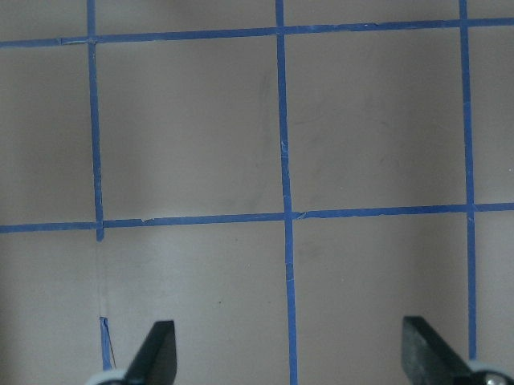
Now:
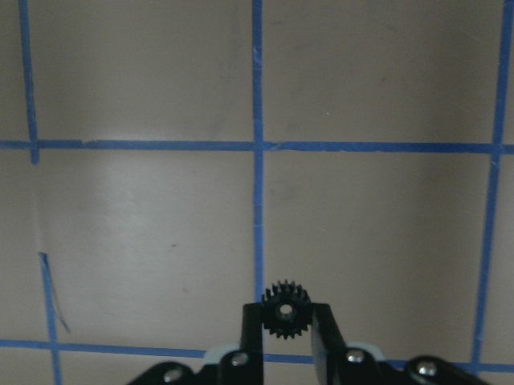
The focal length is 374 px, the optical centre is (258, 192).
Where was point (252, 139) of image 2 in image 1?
[283, 211]
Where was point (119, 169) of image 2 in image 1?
[173, 241]
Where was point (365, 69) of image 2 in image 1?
[366, 153]
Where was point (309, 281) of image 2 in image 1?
[334, 324]
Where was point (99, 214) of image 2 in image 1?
[155, 280]
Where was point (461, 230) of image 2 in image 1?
[451, 273]
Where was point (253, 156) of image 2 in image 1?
[284, 224]
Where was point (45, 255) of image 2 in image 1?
[105, 319]
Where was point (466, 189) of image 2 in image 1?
[451, 241]
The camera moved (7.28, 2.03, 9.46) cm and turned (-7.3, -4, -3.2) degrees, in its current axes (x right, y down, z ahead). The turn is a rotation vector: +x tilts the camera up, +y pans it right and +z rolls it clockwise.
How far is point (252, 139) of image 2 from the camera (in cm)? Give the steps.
Same point in image 1: (283, 211)
Lens distortion: small
Corrected for the turn = (283, 211) rotated by (7.3, 4, 3.2) degrees = (310, 165)
Shift in x = 310 - 252 = 58 px
Pixels from centre = 310 - 258 = 52 px
Depth = (focal length * move right - pixels from centre * move ahead) / shift = (374 * 7.28 - 52 * 9.46) / 58 = (2722.72 - 491.92) / 58 = 2230.8 / 58 = 38.5 cm
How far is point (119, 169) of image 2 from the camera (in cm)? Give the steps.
Same point in image 1: (173, 241)
Lens distortion: small
Corrected for the turn = (173, 241) rotated by (7.3, 4, 3.2) degrees = (199, 189)
Shift in x = 199 - 119 = 80 px
Pixels from centre = 199 - 258 = -59 px
Depth = (focal length * move right - pixels from centre * move ahead) / shift = (374 * 7.28 - (-59) * 9.46) / 80 = (2722.72 - (-558.14)) / 80 = 3280.86 / 80 = 41.0 cm
